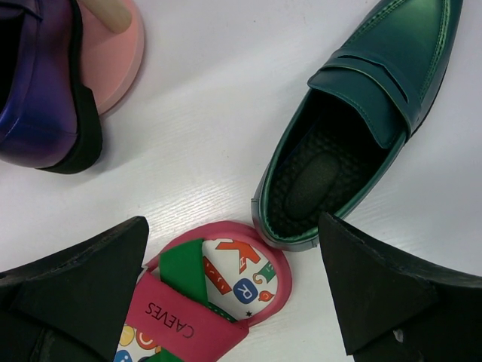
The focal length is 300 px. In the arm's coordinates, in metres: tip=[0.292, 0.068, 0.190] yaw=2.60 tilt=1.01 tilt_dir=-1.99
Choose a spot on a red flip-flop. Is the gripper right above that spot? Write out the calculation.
Red flip-flop: at (203, 302)
Going straight down, the gripper lands at: (255, 220)
Gap right in the picture ≈ -0.051 m
Gap up in the picture ≈ -0.069 m
Picture right, in the arm's axes = (cos(yaw), sin(yaw)) = (cos(2.60), sin(2.60)) = (-0.857, 0.516)
Picture up, in the arm's axes = (-sin(yaw), cos(yaw)) = (-0.516, -0.857)
Move = gap right × picture right + gap up × picture up = -0.051 × (-0.857, 0.516) + (-0.069) × (-0.516, -0.857) = (0.079, 0.033) m
Goal = tip + move = (0.292, 0.068) + (0.079, 0.033) = (0.371, 0.101) m
Distance to move = √(0.079² + 0.033²) = 0.086 m
Lined up (within 0.02 m)? 0.086 ≥ 0.02, so no
